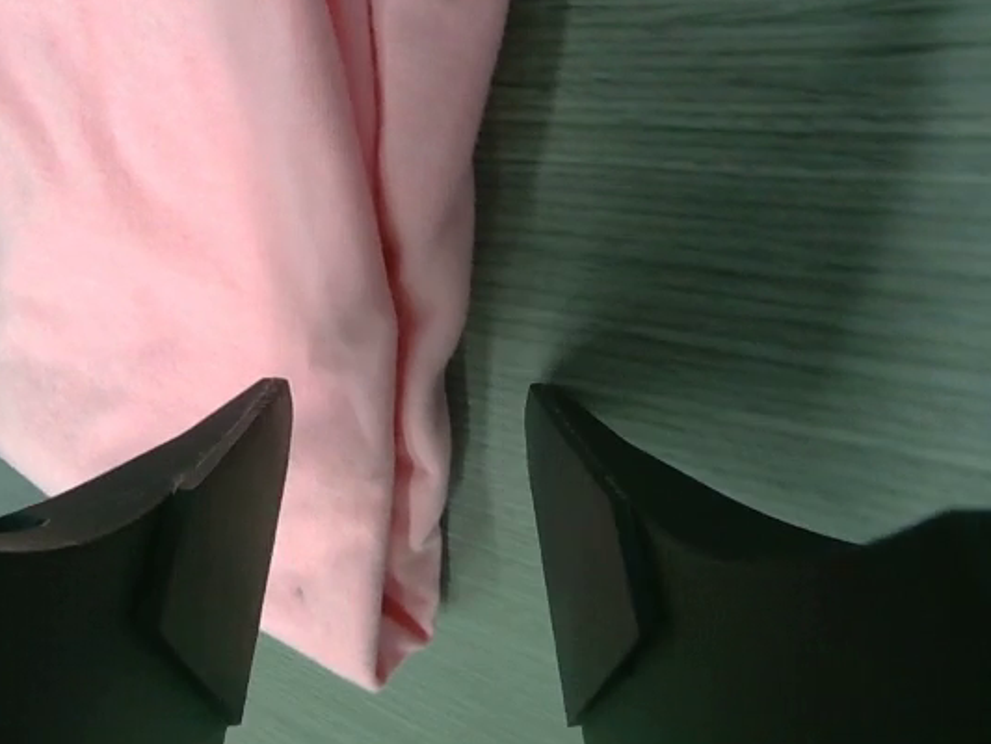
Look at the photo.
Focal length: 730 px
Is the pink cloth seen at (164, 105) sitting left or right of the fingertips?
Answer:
left
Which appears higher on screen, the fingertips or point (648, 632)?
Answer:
the fingertips
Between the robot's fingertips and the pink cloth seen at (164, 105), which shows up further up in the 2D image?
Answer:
the pink cloth seen at (164, 105)
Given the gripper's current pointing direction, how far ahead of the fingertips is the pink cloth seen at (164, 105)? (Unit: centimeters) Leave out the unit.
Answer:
3.7
